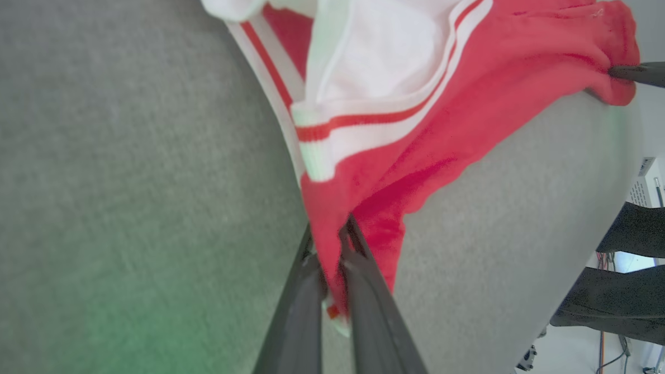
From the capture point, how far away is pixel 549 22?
247mm

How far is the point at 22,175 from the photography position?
0.311 ft

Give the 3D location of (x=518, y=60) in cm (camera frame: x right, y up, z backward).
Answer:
(15.5, 10.6, -22.2)

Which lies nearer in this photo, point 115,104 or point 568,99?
point 115,104

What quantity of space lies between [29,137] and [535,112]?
12.70 inches

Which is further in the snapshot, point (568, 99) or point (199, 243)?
point (568, 99)

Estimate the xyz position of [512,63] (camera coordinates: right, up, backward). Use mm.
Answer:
(148, 102, -219)

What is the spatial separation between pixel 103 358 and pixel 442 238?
17.5 centimetres

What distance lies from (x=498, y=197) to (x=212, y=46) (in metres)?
0.212

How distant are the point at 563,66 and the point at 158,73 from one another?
1.110ft

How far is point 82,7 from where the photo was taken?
0.108m

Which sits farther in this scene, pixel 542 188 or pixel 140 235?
pixel 542 188

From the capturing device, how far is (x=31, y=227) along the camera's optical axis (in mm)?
95

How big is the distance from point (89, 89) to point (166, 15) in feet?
0.154

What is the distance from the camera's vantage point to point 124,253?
4.16 inches

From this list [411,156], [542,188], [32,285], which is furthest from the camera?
[542,188]

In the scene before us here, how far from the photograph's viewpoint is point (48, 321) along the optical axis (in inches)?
3.72

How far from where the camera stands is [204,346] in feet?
0.377

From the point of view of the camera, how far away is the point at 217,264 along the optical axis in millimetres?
119

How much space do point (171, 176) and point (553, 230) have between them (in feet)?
0.983

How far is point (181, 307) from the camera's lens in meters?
0.112

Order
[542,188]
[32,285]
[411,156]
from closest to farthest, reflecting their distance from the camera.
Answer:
1. [32,285]
2. [411,156]
3. [542,188]

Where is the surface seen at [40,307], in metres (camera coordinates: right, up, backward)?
(-0.103, -0.043, -0.094)
